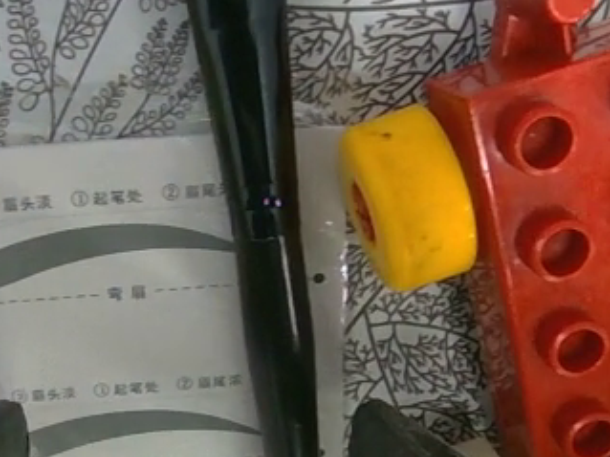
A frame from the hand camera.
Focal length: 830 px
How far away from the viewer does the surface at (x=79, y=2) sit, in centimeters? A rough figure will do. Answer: 13 cm
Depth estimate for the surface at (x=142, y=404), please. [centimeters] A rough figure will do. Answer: 15 cm
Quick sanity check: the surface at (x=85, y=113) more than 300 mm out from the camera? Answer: no
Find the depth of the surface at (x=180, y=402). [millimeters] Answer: 152 mm
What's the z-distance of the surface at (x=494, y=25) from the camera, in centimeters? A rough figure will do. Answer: 13 cm
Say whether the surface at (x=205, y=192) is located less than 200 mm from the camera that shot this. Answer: yes
